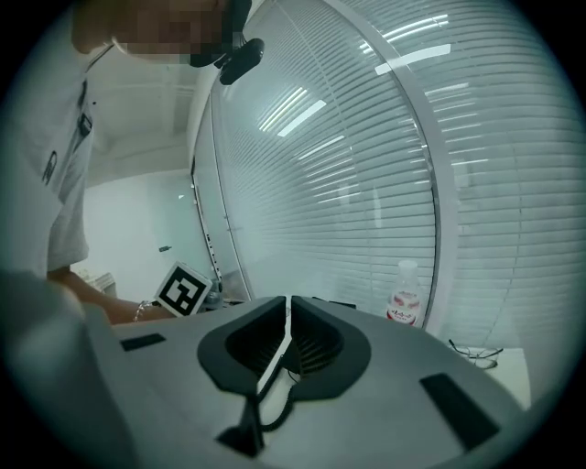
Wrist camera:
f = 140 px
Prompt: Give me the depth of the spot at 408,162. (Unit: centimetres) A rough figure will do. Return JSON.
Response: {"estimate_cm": 21}

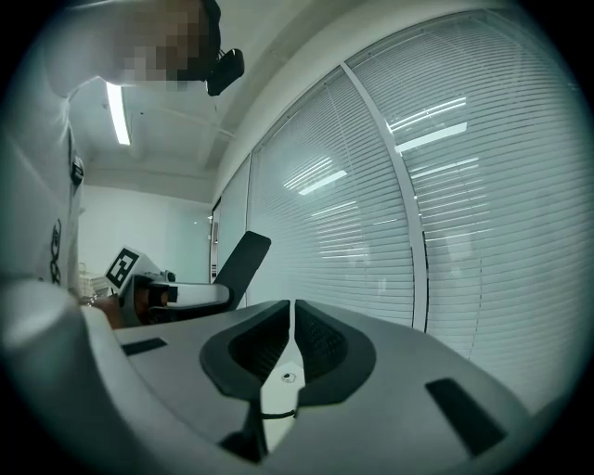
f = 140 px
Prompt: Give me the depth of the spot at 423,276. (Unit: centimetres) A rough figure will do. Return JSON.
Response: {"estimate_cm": 27}

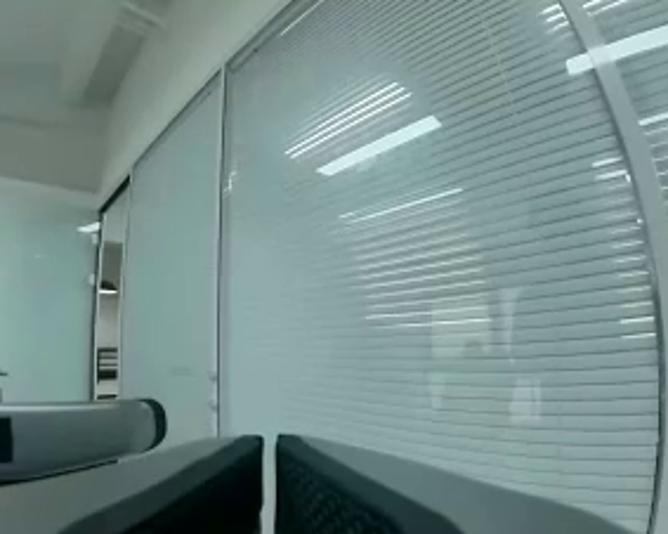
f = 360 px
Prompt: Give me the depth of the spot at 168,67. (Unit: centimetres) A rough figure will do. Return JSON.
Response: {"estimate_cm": 166}

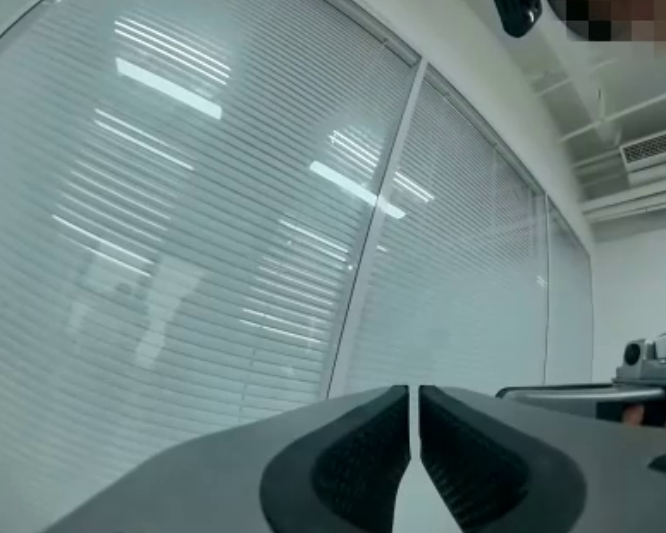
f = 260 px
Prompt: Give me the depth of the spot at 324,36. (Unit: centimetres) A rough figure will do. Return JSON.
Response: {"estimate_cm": 66}

